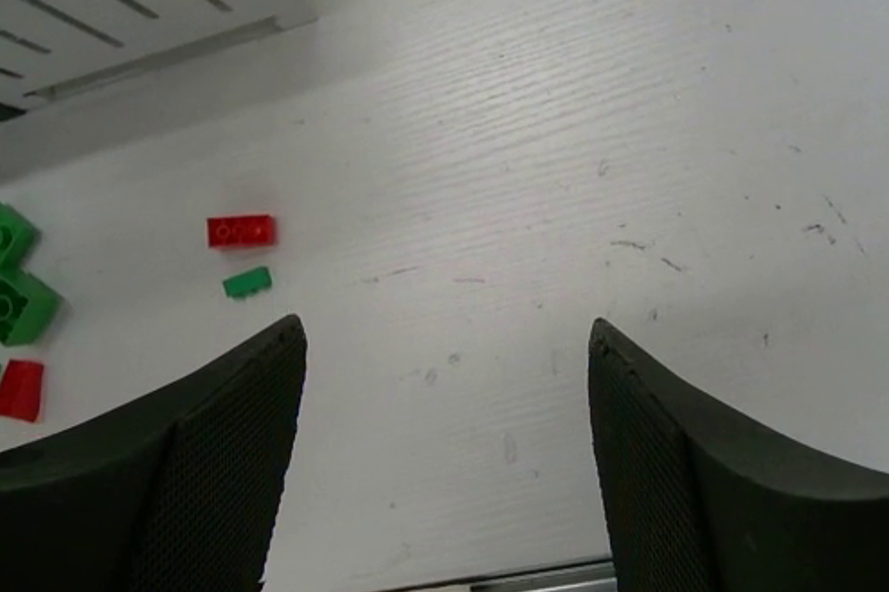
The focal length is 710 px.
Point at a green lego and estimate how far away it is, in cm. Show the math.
Position in the image: (254, 281)
Opposite edges: (225, 292), (271, 275)
Apparent size = √((271 - 225)² + (292 - 275)²) = 49 px
True size ≈ 2.7 cm
Depth = focal length · true size / apparent size = 710 · 2.7 / 49 = 39.1 cm
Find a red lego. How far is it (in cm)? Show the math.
Position in the image: (18, 391)
Opposite edges: (13, 416), (25, 362)
Apparent size = √((25 - 13)² + (416 - 362)²) = 55 px
True size ≈ 3.0 cm
Depth = focal length · true size / apparent size = 710 · 3.0 / 55 = 38.7 cm
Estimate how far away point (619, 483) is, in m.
0.115
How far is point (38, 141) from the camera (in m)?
0.410
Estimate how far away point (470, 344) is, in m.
0.355
